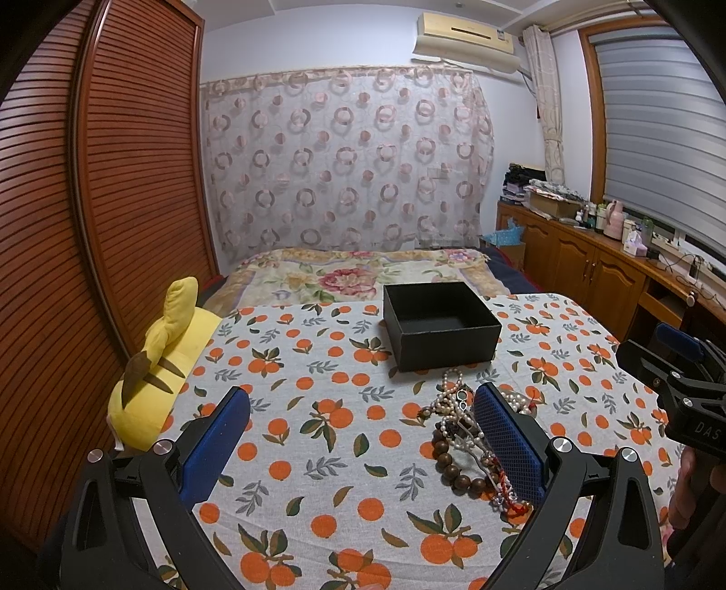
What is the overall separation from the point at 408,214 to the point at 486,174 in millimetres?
770

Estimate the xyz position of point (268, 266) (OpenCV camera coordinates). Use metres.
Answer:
(-0.456, -0.206, 1.289)

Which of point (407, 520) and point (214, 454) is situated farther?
point (407, 520)

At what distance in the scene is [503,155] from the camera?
1.890 meters

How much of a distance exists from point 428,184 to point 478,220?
54.2 cm

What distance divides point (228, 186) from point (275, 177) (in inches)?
15.31

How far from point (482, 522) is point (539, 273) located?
1940 millimetres

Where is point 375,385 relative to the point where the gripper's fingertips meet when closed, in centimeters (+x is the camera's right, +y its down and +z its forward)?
(1.4, 5.2, 17.9)

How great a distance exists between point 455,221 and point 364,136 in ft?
3.304

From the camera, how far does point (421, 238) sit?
87.43 inches

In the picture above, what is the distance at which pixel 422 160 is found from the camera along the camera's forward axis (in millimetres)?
1912

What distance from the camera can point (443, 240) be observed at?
222.3cm

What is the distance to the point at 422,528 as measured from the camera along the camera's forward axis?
164 mm

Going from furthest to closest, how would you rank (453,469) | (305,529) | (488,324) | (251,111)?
(251,111), (488,324), (453,469), (305,529)

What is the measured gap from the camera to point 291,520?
0.170 metres

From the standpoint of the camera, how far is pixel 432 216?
2.128m

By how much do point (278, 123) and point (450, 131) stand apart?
1.317 metres

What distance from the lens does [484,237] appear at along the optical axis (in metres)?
2.049

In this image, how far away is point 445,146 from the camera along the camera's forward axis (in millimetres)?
1849

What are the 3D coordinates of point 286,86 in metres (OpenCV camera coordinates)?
(-0.573, -1.669, 1.541)

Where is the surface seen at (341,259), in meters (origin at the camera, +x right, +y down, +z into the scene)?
(-0.112, -0.264, 1.465)

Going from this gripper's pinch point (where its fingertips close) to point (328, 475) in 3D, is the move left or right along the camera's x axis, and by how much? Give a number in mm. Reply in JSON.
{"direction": "left", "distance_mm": 30}

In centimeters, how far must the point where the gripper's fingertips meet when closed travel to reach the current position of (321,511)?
14.1

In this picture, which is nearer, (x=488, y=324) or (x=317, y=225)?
(x=488, y=324)

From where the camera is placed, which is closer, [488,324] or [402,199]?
[488,324]

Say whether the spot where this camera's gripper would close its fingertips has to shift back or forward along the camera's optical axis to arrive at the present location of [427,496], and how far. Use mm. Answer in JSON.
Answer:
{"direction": "forward", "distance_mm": 59}

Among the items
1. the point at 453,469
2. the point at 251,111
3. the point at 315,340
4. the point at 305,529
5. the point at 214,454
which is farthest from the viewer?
the point at 251,111
